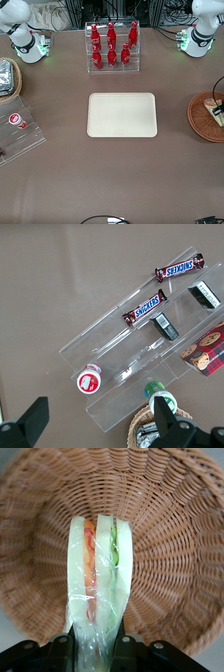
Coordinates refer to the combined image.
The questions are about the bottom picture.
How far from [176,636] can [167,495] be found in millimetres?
175

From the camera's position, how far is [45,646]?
0.115m

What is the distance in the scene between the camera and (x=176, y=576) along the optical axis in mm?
242

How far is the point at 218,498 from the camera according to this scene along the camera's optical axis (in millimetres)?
170

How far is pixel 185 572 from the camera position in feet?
0.780

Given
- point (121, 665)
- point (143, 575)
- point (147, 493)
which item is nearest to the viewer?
point (121, 665)

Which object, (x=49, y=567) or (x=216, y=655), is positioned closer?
(x=49, y=567)

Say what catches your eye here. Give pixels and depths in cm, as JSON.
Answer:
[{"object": "sandwich", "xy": [98, 590], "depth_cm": 13.1}]

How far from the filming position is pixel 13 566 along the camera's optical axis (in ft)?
0.815

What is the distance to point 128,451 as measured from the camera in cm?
18.3

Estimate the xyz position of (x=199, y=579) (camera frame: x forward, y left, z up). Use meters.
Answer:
(0.233, -0.108, -0.024)

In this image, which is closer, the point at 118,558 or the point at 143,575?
the point at 118,558

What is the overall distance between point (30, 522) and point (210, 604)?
0.240 meters

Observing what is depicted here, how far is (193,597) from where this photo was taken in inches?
9.44

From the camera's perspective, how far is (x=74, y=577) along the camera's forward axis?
13.3cm

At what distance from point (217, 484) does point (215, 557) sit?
7.9 cm

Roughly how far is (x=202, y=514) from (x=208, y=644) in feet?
0.483

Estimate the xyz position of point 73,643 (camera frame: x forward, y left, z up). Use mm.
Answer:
(117, 24, -52)
